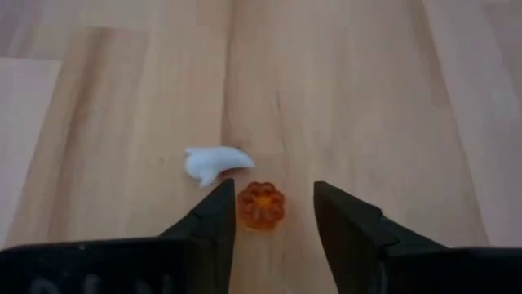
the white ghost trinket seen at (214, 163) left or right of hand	Left.
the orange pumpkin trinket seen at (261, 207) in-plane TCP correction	Left by 0.4 inches, down by 0.5 inches.
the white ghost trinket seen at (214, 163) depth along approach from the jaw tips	0.9 inches.
